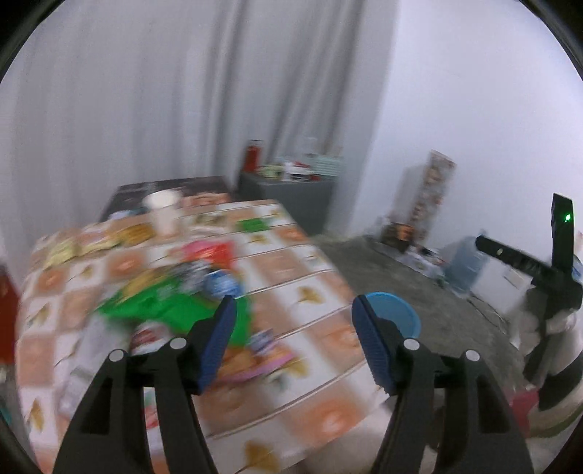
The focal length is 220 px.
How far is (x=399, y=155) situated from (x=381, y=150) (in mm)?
260

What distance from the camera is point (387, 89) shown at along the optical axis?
3.461 feet

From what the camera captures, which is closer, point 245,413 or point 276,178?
point 245,413

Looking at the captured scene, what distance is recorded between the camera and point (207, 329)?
3.39 inches

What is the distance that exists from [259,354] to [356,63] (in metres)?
1.695

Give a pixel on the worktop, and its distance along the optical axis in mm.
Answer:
(292,263), 454 mm

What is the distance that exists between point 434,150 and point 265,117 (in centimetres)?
119.1

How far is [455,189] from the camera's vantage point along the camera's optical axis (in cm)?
130.1

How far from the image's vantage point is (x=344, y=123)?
1.359 metres

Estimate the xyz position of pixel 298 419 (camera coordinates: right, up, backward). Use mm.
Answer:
(7, -196, -198)

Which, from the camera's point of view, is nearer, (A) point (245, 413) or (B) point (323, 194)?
(A) point (245, 413)

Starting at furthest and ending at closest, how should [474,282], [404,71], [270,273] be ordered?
[474,282]
[404,71]
[270,273]

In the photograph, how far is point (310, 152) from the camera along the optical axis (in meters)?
1.312

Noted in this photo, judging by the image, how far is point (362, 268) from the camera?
1319mm

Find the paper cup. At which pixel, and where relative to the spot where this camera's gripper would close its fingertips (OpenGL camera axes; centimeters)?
(162, 212), offset (-27.4, 10.5, -28.7)

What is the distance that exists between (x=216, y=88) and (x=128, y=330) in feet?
3.410

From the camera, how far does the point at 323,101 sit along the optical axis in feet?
4.350

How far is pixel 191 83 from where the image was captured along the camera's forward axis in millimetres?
759

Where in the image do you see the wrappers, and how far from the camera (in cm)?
(175, 303), 23.3 cm

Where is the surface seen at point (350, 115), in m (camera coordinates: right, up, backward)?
(0.394, 0.876, -1.301)
